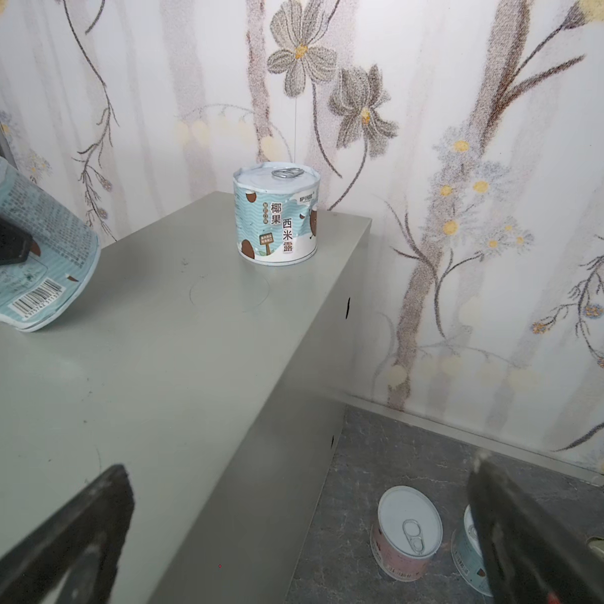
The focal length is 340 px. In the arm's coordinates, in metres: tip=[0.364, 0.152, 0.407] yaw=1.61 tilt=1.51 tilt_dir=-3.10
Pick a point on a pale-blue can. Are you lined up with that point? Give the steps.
Pale-blue can: at (49, 262)
Going straight down, the gripper lands at: (293, 575)
Error right in the picture ≈ -0.138 m
Error up in the picture ≈ 0.117 m
Picture right, in the arm's axes = (cos(yaw), sin(yaw)) = (cos(1.61), sin(1.61)) = (-0.039, 0.999)
Picture up, in the arm's axes = (-sin(yaw), cos(yaw)) = (-0.999, -0.039)
Move = error right * picture right + error up * picture up = -0.138 * (-0.039, 0.999) + 0.117 * (-0.999, -0.039) = (-0.112, -0.142) m
Goal = tip + move = (0.364, 0.152) + (-0.112, -0.142) = (0.252, 0.010) m
Length of the move = sqrt((-0.112)^2 + (-0.142)^2) = 0.181 m
Lined up (within 0.02 m)? 0.181 >= 0.02, so no
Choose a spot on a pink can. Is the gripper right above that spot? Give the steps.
Pink can: at (407, 534)
Going straight down, the gripper lands at: (293, 575)
Error right in the picture ≈ 0.136 m
Error up in the picture ≈ 0.153 m
Picture right, in the arm's axes = (cos(yaw), sin(yaw)) = (cos(1.61), sin(1.61)) = (-0.039, 0.999)
Picture up, in the arm's axes = (-sin(yaw), cos(yaw)) = (-0.999, -0.039)
Move = error right * picture right + error up * picture up = 0.136 * (-0.039, 0.999) + 0.153 * (-0.999, -0.039) = (-0.158, 0.130) m
Goal = tip + move = (0.364, 0.152) + (-0.158, 0.130) = (0.206, 0.282) m
Length of the move = sqrt((-0.158)^2 + 0.130^2) = 0.205 m
Lined up (within 0.02 m)? 0.205 >= 0.02, so no
